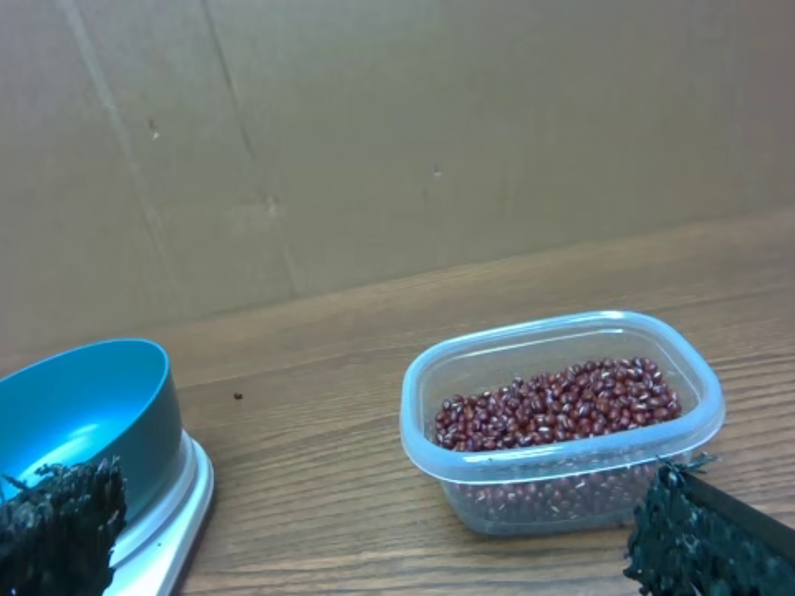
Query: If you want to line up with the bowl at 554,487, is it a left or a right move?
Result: right
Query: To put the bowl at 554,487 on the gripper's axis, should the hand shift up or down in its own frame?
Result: down
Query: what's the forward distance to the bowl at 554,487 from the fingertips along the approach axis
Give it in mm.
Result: roughly 122 mm
